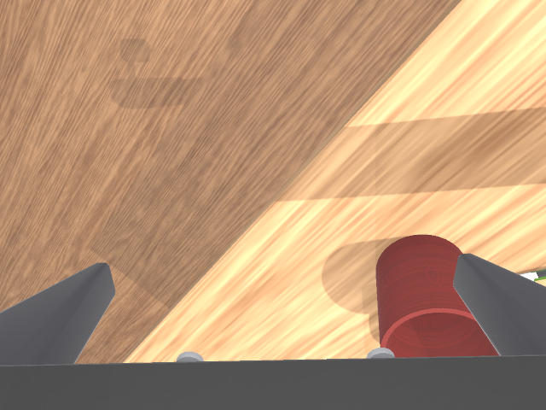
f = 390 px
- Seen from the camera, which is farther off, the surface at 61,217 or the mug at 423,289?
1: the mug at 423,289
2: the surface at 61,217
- 2
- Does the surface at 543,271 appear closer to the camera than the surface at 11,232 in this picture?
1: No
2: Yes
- 2
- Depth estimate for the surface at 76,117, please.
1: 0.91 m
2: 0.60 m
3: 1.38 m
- 3
